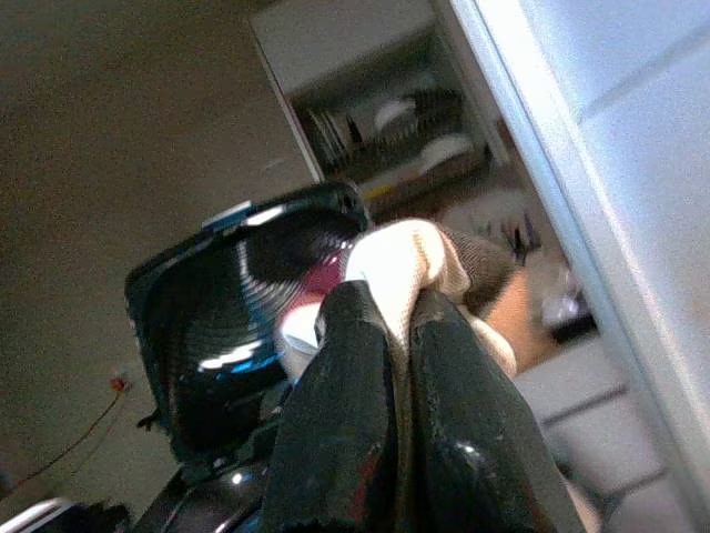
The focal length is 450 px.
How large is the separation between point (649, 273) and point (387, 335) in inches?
11.01

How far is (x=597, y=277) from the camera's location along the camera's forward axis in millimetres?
338

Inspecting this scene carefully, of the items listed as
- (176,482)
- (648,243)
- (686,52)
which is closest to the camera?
(686,52)

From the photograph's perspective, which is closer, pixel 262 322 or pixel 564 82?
pixel 564 82

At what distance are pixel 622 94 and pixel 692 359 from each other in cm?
16.4

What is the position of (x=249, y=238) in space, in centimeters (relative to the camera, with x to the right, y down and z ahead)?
(-21.6, -5.6, 93.3)

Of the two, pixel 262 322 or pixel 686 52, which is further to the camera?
pixel 262 322

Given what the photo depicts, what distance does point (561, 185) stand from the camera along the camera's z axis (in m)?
0.352

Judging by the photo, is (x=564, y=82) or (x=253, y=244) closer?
(x=564, y=82)

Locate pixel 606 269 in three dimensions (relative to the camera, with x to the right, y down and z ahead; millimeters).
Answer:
(190, 3, 328)

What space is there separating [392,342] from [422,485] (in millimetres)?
22

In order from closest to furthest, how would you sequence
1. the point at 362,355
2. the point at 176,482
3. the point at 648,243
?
the point at 362,355 → the point at 648,243 → the point at 176,482

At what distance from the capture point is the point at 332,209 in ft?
2.970

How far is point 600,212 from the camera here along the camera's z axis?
33.5 cm

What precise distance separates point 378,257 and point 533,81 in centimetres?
32.1

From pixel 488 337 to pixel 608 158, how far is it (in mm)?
255

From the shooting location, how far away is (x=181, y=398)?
0.872 m

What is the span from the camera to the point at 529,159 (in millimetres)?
368

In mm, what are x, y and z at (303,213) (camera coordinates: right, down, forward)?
(-100, -105, 913)

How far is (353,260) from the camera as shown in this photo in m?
0.095

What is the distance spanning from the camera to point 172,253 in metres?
0.961

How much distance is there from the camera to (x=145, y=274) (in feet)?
3.153

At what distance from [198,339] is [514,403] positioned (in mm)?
906
